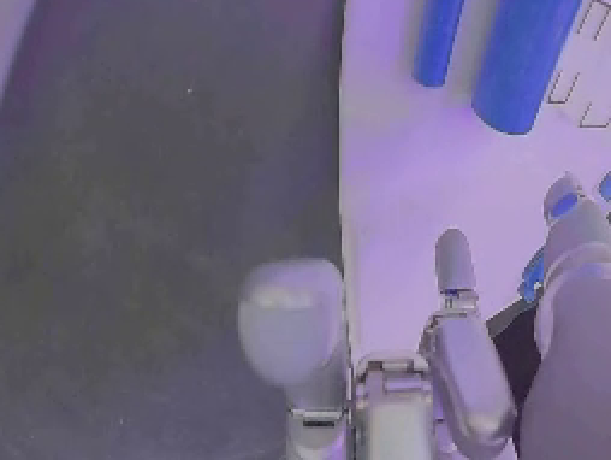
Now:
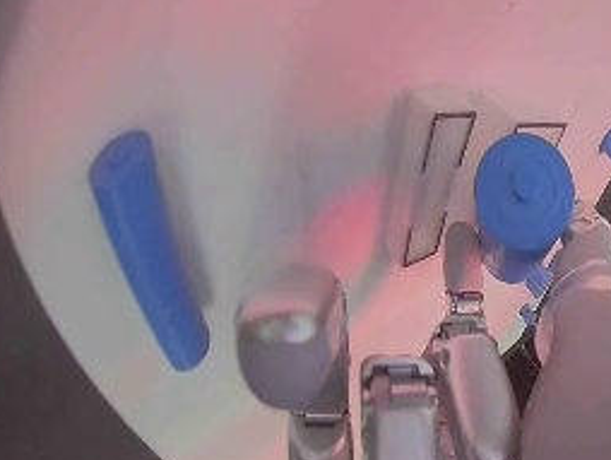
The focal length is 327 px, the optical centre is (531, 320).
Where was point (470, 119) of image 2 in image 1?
[609, 6]
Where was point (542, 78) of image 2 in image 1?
out of view
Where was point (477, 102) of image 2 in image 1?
out of view
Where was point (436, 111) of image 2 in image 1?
out of view
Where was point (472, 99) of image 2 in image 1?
out of view
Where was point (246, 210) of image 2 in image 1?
[488, 6]
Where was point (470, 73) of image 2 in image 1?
out of view
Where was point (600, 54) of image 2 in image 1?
out of view
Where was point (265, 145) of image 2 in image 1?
out of view
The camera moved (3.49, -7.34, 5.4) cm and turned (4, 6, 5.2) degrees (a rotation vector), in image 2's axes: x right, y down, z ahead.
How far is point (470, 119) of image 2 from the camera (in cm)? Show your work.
Match in image 1: (609, 6)
Lens distortion: too large to triangulate
Depth ≈ 9.9 cm
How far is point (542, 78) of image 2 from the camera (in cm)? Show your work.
Match in image 1: out of view, so can't triangulate
Depth ≈ 13.2 cm
